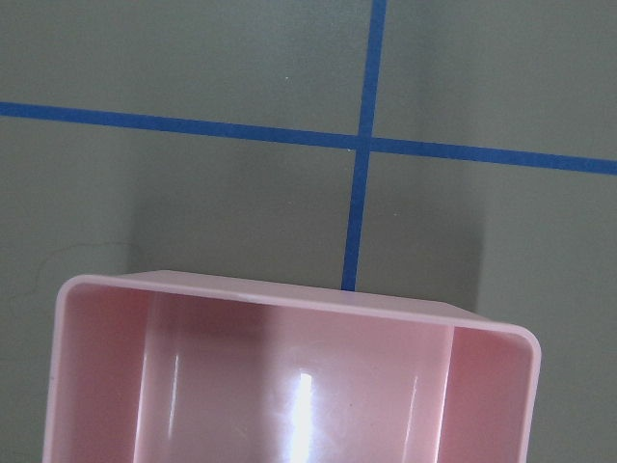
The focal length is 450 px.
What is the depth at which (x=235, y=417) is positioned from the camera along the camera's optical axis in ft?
1.07

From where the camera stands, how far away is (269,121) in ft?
1.05

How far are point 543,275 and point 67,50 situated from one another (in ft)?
1.25

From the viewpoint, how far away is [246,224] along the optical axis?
1.064ft

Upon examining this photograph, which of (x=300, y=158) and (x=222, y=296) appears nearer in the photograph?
(x=222, y=296)

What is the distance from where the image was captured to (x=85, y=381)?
0.25 metres

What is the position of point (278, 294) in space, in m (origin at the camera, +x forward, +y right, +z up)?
(0.238, -0.017, -0.034)

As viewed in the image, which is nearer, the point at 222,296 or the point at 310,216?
the point at 222,296

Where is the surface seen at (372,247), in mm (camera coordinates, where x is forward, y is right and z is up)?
(323, 46, -13)

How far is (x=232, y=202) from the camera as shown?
1.063 feet

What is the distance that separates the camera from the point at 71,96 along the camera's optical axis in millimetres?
324

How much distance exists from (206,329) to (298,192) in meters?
0.12

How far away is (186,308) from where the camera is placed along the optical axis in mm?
323

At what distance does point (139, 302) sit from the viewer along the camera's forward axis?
309 mm

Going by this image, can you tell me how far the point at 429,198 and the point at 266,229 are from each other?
0.392 feet

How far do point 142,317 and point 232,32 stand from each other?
214 mm

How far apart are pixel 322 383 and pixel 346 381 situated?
0.69 inches

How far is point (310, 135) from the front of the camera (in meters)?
0.32

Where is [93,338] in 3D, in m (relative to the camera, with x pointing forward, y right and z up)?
(0.256, -0.124, -0.062)

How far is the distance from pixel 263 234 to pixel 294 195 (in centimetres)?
3.6
